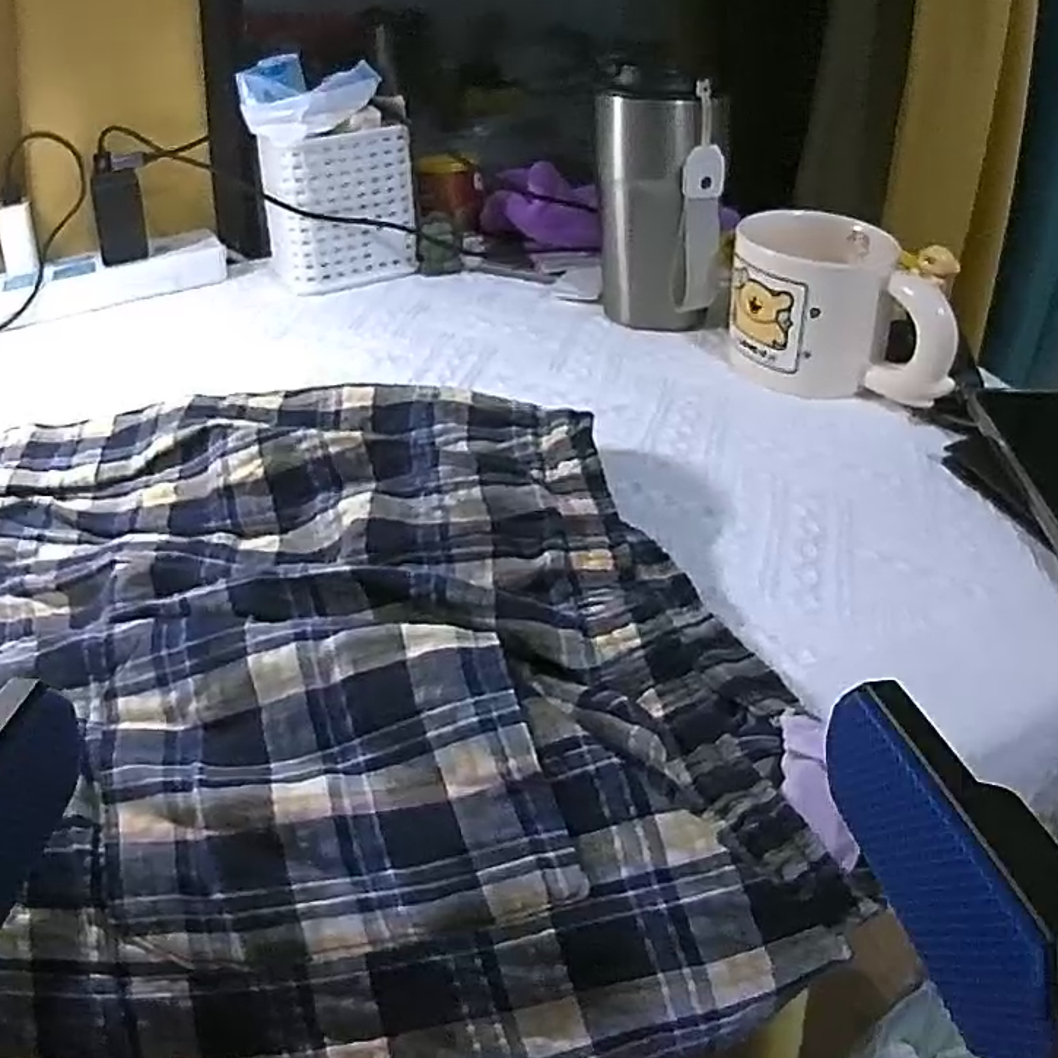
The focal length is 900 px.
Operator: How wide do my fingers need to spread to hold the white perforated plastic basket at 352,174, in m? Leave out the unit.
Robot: 0.105
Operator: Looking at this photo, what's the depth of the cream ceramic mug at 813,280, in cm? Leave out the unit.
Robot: 44.9
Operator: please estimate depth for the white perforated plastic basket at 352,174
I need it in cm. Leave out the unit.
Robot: 60.0
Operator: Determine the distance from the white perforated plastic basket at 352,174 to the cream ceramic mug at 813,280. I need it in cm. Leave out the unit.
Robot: 31.7
